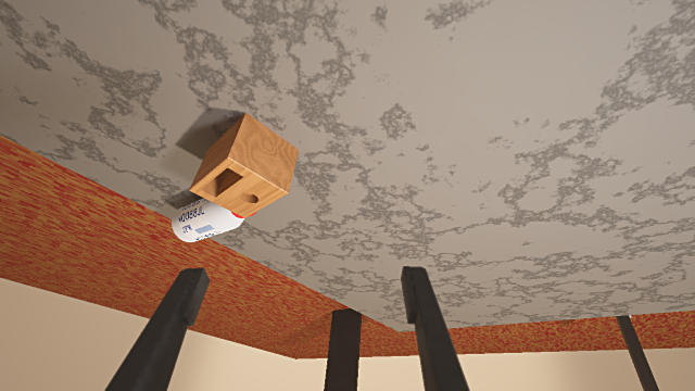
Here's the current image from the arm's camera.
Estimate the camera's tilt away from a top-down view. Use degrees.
55

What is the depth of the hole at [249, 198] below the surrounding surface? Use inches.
0.3

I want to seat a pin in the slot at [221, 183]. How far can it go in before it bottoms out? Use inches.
0.8

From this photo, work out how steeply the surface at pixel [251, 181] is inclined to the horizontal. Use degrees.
0

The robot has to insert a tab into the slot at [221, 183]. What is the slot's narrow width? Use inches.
0.6

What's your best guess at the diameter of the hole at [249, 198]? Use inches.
0.6

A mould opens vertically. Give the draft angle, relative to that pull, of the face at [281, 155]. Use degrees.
0

